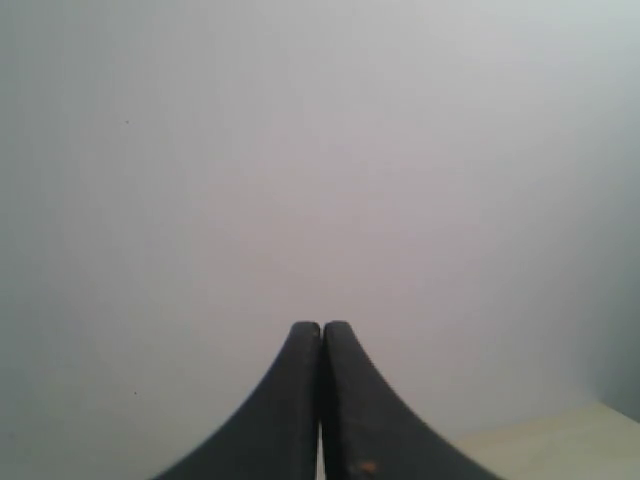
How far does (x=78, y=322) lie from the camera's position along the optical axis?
0.604m

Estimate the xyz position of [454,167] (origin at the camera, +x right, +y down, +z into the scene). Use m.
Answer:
(0.172, -0.067, 0.627)

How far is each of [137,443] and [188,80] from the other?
1.484ft

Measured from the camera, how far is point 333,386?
90 mm

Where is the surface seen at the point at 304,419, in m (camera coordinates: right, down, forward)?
(-0.002, 0.031, 0.077)

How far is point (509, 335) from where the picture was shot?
655 mm

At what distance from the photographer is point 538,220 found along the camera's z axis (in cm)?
64.4

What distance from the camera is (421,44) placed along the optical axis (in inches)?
23.93

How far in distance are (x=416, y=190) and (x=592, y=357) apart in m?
0.332

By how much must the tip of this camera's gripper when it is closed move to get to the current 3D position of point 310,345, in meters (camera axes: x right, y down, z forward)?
(-0.001, -0.006, -0.018)

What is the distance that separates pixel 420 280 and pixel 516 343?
0.157 meters

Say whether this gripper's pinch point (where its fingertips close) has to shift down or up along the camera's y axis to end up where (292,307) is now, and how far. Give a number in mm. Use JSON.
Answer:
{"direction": "down", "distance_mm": 80}

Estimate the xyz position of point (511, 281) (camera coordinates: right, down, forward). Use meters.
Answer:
(0.252, 0.081, 0.648)

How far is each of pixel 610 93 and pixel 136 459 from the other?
758 millimetres

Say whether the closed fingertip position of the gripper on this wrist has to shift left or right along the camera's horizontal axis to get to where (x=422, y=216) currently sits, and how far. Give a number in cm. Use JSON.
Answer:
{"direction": "right", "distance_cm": 13.3}

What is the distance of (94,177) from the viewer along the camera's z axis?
592mm

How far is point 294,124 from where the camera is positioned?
0.605m

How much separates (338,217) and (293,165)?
0.086 metres

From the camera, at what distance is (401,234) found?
0.629 meters

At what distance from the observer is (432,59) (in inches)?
24.05

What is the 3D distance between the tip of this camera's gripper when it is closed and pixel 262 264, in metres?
0.503

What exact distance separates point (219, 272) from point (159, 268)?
72 mm
